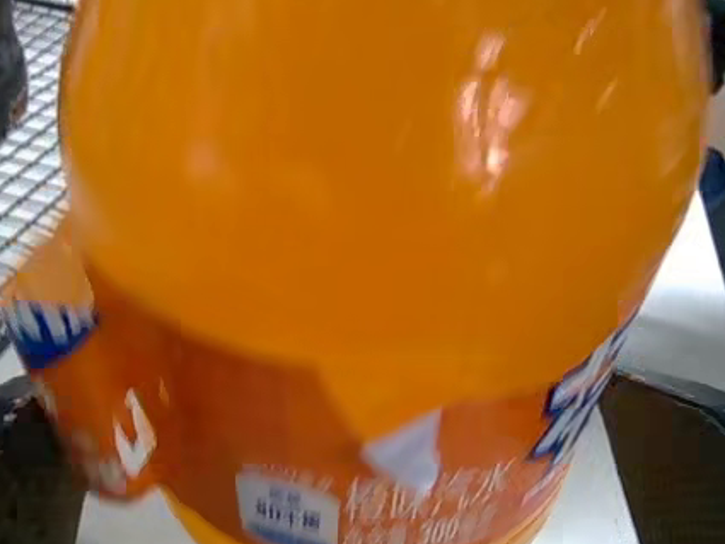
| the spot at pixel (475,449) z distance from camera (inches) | 2.6 |
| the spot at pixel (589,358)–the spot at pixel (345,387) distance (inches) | 1.0 |
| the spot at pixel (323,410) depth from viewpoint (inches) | 2.4 |
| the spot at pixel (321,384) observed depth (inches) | 2.3 |
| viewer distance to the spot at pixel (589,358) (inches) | 2.7 |
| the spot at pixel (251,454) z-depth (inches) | 2.6 |
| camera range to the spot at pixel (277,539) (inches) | 2.9 |
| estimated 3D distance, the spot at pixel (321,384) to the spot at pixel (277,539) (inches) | 1.0 |
